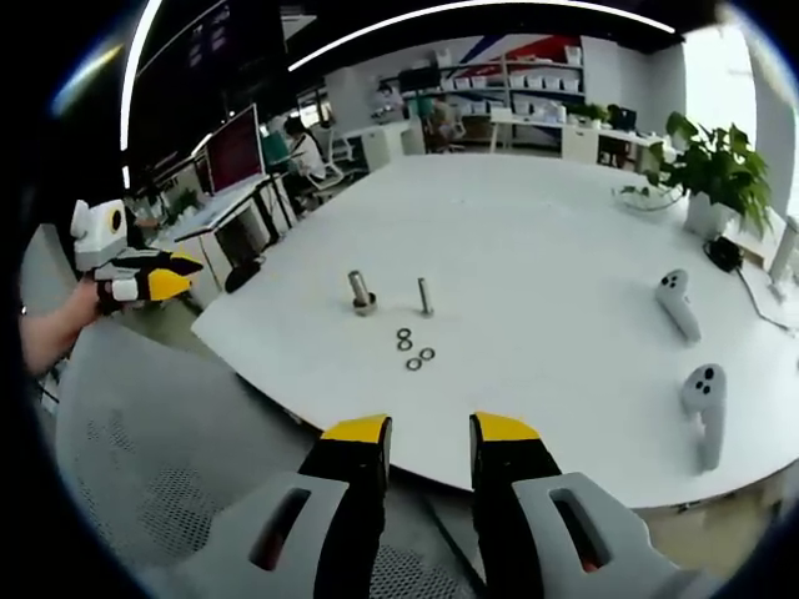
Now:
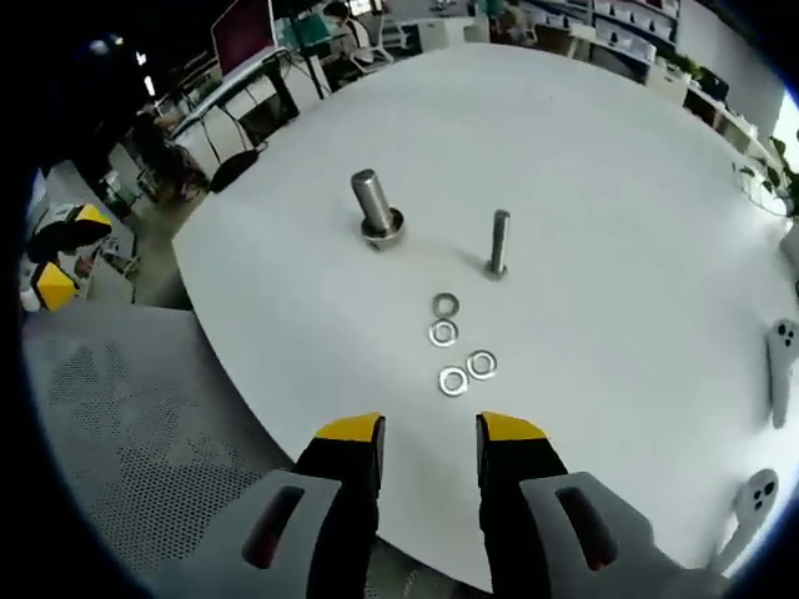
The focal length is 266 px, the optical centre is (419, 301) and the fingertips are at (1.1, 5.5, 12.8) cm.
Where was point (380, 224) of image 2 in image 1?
[363, 300]
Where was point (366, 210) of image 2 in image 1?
[356, 293]
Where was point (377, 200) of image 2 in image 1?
[362, 286]
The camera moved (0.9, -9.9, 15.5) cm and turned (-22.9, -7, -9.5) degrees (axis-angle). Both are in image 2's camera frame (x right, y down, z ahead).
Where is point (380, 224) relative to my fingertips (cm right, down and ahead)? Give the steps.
In image 1: (363, 300)
Lens distortion: too large to triangulate
Depth by eye ≈ 19.6 cm
Right of the camera ≈ -3.0 cm
Down from the camera ≈ -5.9 cm
Offset = (right, down, depth) - fingertips = (-3.0, -5.9, 19.6) - (1.1, 5.5, 12.8) = (-4.1, -11.4, 6.8) cm
Between the fingers? no
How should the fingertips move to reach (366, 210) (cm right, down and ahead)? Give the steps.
In image 1: (356, 293)
Lens distortion: too large to triangulate
Depth by eye ≈ 18.4 cm
Right of the camera ≈ -3.9 cm
Down from the camera ≈ -6.7 cm
Offset = (right, down, depth) - fingertips = (-3.9, -6.7, 18.4) - (1.1, 5.5, 12.8) = (-5.0, -12.2, 5.6) cm
Between the fingers? no
